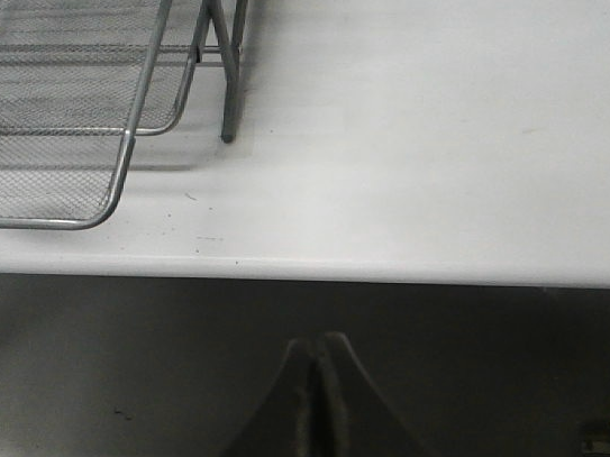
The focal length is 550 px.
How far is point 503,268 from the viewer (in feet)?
1.264

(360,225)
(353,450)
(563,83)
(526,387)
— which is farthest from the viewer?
(526,387)

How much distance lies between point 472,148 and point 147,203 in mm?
260

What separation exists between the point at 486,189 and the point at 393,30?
0.185 metres

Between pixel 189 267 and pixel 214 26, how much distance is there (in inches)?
8.51

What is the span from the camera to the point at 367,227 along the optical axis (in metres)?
0.411

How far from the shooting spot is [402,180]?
428 millimetres

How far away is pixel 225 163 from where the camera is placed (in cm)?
45.3

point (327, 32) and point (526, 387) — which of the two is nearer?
point (327, 32)

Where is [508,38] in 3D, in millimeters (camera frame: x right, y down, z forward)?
(179, -167, 489)

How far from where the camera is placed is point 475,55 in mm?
483

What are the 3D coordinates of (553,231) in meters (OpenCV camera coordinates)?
(0.177, 0.002, 0.395)

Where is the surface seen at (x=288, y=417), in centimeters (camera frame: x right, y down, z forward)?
(-0.2, 2.8, 8.2)

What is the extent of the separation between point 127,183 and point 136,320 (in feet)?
2.730

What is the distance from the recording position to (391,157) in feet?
1.441

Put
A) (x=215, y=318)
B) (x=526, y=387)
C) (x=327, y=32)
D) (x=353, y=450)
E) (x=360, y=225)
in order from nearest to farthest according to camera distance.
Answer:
1. (x=353, y=450)
2. (x=360, y=225)
3. (x=327, y=32)
4. (x=526, y=387)
5. (x=215, y=318)

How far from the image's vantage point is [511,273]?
0.384 metres

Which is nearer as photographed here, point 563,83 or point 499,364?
point 563,83

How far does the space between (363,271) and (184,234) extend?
0.457ft

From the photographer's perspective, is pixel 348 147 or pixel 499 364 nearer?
pixel 348 147

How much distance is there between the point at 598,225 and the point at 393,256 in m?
0.147

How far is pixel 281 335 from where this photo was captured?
1147 mm

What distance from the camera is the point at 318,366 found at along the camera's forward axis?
98mm
